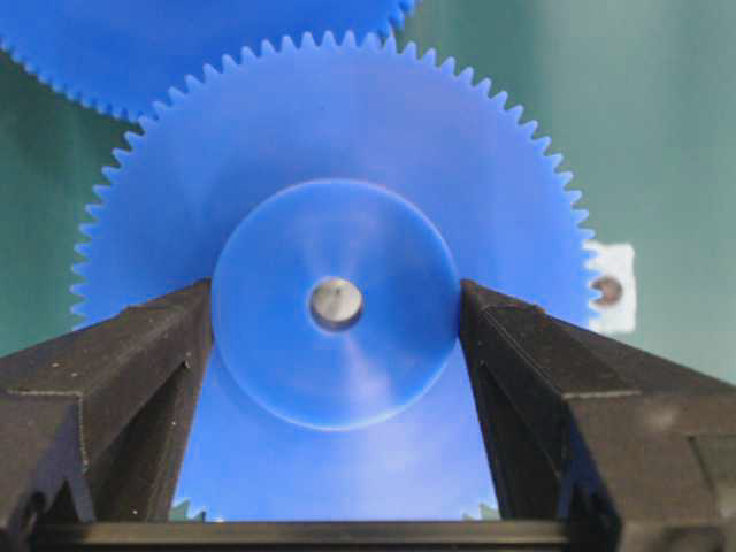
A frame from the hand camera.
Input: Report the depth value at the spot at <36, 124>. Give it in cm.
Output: Approximately 24.0 cm.
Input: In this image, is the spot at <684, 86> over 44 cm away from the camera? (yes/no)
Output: No.
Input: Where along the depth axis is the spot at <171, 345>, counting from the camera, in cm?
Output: Approximately 13.6 cm.
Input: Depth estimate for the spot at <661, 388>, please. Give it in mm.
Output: Approximately 99 mm.
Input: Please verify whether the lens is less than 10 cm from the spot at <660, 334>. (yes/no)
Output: No.
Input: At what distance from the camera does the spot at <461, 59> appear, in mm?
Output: Approximately 224 mm.
